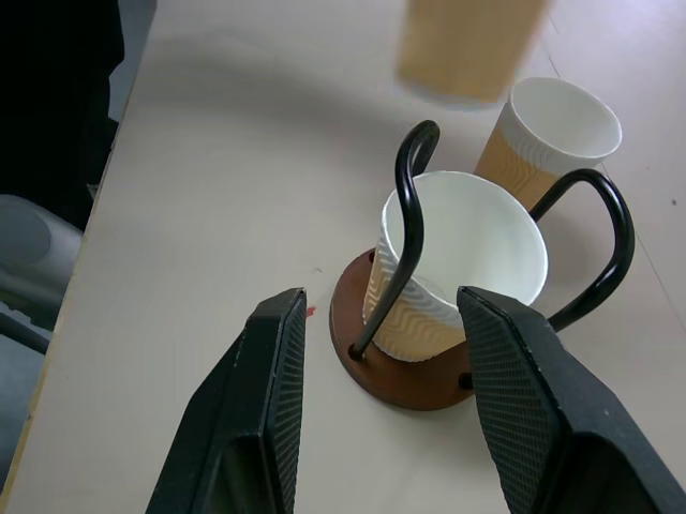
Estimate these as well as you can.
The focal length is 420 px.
Please report the distance between the lens and the point at 293,179. Give it in centimeters. Just the number.
29.7
How far is the point at 189,38 located from the point at 428,350 (centimeters)? Just the number.
32.2
Work out how far the point at 428,350 is from the camera's viewpoint. Give it in centimeters. Just the number.
20.8
I want the depth gap: how far behind the point at 532,380 is the point at 198,194 (centimeters)? Just the number.
21.3
Between the point at 479,166 and the point at 556,464, which is nearer the lens?
point at 556,464
